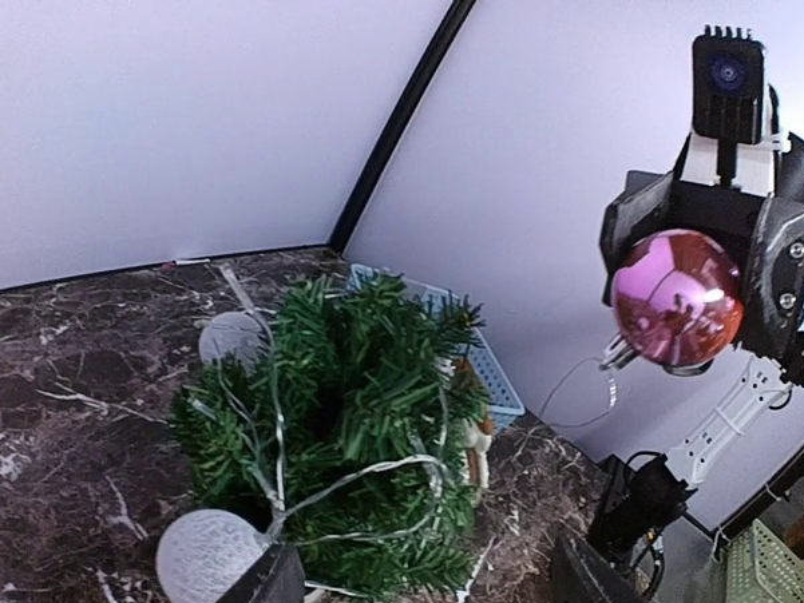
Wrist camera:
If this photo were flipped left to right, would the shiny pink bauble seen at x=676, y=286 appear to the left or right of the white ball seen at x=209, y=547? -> left
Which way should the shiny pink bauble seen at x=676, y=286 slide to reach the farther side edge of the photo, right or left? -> left
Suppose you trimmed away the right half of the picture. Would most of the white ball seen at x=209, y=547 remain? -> yes
